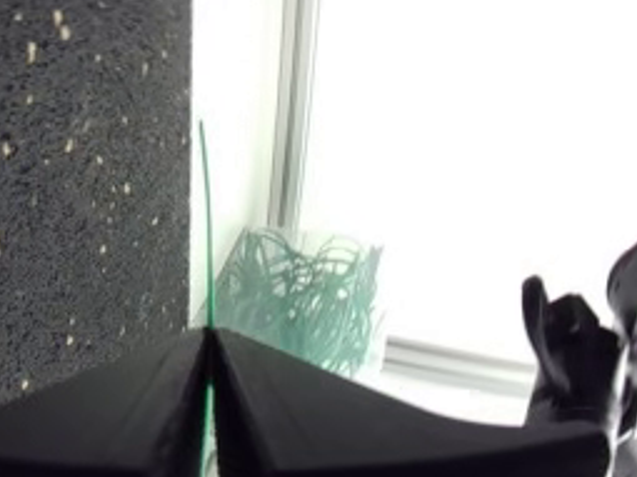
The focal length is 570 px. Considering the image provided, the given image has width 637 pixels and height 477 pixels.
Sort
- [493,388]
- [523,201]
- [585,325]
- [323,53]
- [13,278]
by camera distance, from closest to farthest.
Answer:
[13,278] → [585,325] → [323,53] → [523,201] → [493,388]

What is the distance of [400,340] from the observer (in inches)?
36.46

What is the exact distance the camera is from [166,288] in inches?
15.11

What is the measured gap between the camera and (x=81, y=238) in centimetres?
24.6

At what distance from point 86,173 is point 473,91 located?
581mm

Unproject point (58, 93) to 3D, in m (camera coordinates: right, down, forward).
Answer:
(-0.101, -0.057, 0.202)

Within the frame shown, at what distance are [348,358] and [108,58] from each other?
0.337 m

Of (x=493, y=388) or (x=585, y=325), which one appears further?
(x=493, y=388)

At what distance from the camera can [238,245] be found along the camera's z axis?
2.074 ft

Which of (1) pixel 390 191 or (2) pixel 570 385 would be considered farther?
(1) pixel 390 191

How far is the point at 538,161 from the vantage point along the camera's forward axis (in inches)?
29.08

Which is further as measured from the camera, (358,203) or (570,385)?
(358,203)

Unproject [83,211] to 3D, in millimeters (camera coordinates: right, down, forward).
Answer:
(-107, -12, 245)

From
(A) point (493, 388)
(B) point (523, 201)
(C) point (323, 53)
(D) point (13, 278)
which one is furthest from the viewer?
(A) point (493, 388)

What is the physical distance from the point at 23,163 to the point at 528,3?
637 mm

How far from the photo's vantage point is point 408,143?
2.493 feet

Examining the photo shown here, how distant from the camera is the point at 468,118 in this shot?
0.726 m

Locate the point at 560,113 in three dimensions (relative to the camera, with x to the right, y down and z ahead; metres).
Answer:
(0.329, -0.157, 0.699)

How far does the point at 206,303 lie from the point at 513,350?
58.9 centimetres

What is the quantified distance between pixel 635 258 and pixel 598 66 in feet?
1.545

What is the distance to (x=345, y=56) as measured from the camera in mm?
708

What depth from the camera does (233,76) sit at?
490mm

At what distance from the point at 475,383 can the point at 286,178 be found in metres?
0.473
